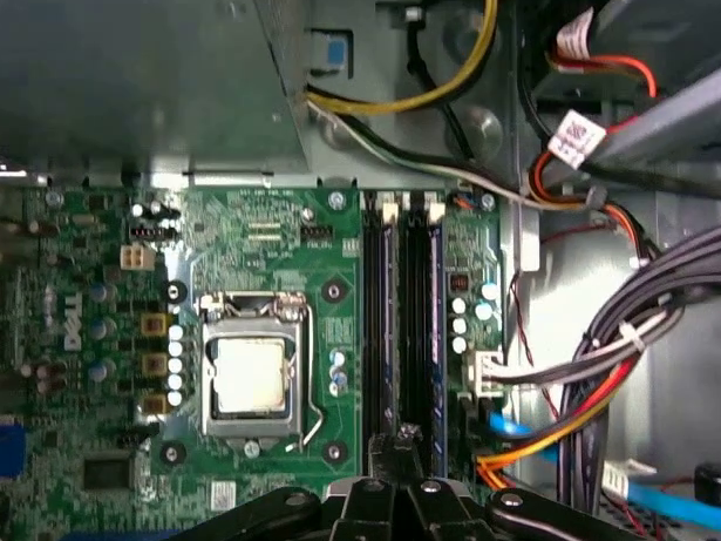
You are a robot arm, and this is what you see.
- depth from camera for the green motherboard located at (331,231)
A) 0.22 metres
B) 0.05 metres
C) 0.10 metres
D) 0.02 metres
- A)
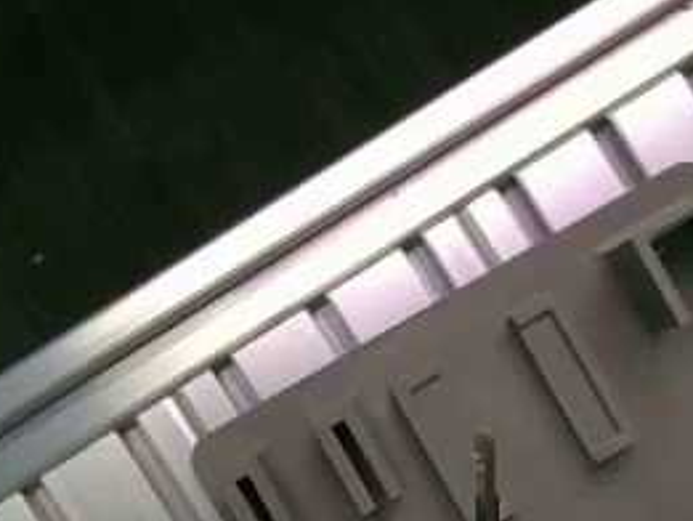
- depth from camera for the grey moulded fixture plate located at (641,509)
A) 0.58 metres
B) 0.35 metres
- B)
